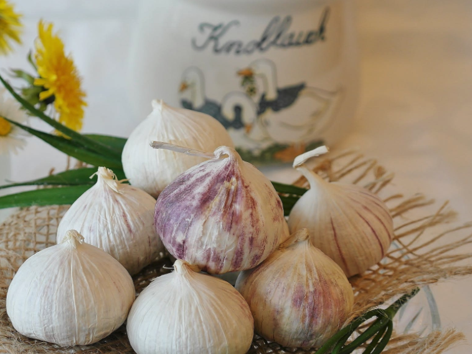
(1) Please report the distance between the lens and the green stem near (x=42, y=114). (in cm) Answer in JSON.
Solution: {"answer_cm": 32.7}
(2) Distance from the green stem near (x=42, y=114) to point (x=453, y=290)? (in cm) Answer in JSON.
Solution: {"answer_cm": 18.6}
(3) From where this photo was taken, how far away is point (x=52, y=310)? (in cm) Answer in JSON.
Solution: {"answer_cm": 26.9}
(4) Depth estimate for the garlic bulb near (x=220, y=214), please. (in cm) Answer in JSON.
Solution: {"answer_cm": 26.7}
(5) Can you see whether point (x=23, y=291) or the green leaf near (x=43, y=181) is farther from the camera? Answer in JSON.
Solution: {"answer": "green leaf near (x=43, y=181)"}
